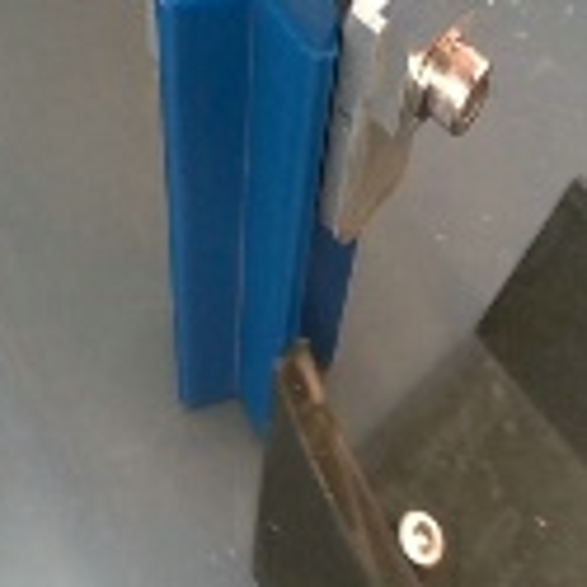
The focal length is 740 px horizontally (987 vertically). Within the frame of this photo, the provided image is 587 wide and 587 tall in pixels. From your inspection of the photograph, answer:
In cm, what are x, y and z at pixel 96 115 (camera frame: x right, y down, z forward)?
(-6.4, -4.4, 23.4)

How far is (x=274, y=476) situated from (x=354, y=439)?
0.205 ft

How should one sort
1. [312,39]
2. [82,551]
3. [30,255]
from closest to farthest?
[312,39]
[82,551]
[30,255]

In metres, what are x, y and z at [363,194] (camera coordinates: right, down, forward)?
(0.013, -0.014, 0.136)

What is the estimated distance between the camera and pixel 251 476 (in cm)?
18.8

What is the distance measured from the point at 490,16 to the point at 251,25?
17.2 centimetres

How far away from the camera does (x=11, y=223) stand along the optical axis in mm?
213

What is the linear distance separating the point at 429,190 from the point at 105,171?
0.101 metres

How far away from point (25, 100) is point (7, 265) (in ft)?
0.164

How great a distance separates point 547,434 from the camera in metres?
0.193

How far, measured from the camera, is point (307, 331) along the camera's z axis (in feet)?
0.570

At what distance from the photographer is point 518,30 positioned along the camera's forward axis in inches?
10.59

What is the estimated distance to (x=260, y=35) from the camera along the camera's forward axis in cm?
12.2

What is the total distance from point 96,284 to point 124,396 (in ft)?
0.094

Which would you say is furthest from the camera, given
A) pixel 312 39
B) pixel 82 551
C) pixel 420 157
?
pixel 420 157

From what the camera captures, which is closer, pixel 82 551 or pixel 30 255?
pixel 82 551

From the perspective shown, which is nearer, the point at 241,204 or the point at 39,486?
the point at 241,204

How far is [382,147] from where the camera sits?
13.1 cm

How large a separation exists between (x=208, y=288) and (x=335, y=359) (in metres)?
0.051

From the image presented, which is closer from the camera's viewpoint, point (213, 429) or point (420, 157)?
point (213, 429)

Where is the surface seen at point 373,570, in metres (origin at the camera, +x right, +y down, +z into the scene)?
(0.012, 0.032, 0.118)

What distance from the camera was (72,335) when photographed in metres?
0.199

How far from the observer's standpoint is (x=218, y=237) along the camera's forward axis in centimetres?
15.4
